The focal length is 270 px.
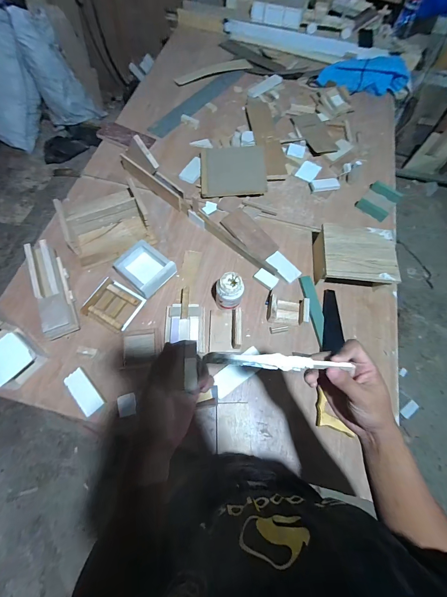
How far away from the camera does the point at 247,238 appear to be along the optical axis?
0.93 metres

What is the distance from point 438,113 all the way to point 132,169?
2226 millimetres

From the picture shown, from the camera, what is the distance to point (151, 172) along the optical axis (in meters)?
0.94

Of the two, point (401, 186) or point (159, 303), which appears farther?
point (401, 186)

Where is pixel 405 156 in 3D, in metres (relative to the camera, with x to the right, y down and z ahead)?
(1.441, -1.124, 2.134)

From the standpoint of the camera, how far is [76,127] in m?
2.14

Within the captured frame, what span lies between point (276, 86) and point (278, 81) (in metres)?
0.04

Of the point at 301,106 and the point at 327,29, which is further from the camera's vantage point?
the point at 327,29

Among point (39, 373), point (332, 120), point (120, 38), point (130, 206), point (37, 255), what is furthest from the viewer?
point (120, 38)

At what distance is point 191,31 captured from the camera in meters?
1.45

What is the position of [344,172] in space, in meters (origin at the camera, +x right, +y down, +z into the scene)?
(0.486, -0.505, 1.084)

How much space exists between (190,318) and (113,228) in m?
0.43

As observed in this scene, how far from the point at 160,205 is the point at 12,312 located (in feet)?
1.92

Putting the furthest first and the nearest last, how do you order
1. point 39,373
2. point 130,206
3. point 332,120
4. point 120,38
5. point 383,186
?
point 120,38 > point 332,120 > point 383,186 > point 130,206 > point 39,373

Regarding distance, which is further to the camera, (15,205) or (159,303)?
(15,205)

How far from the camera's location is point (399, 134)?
2.11 m

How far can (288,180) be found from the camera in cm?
107.0

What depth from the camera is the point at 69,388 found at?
688 mm

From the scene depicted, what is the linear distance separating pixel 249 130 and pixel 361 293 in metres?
0.82

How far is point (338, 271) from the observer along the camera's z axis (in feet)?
2.66

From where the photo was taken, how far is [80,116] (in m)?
2.09

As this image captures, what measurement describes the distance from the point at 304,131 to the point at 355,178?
304 millimetres

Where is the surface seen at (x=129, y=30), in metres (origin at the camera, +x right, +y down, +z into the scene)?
(-0.671, -1.913, 1.925)
